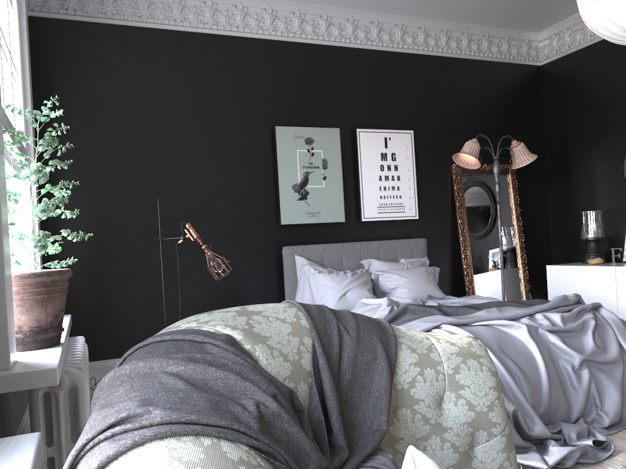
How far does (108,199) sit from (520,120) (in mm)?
5220

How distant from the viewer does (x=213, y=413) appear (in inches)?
35.8

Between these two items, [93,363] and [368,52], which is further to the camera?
[368,52]

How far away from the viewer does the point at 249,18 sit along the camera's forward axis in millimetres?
5669

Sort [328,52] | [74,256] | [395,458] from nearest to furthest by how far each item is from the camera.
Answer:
[395,458] < [74,256] < [328,52]

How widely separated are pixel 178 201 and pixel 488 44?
4385mm

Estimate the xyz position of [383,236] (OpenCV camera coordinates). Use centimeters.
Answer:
(82, -11, 630)

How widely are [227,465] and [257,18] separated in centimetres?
564

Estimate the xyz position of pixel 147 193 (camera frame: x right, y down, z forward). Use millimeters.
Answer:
(-1613, -508, 5287)

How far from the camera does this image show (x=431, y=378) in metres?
1.68

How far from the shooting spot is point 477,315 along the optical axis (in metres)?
4.01

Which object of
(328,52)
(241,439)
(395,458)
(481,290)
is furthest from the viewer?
(481,290)

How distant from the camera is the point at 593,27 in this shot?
9.48 ft

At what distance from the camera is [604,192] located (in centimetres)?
650

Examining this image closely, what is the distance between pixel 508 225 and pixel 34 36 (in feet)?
18.5

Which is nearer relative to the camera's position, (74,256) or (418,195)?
(74,256)

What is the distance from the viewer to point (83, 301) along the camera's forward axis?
16.6 ft

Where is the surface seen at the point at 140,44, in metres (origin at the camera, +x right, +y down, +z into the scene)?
(-1.69, -1.96, 5.29)

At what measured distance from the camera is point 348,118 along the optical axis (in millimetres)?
6152

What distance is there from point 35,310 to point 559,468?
9.15 ft

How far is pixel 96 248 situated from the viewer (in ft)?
16.7

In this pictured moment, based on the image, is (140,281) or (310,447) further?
(140,281)

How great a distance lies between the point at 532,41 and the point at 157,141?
16.7 ft
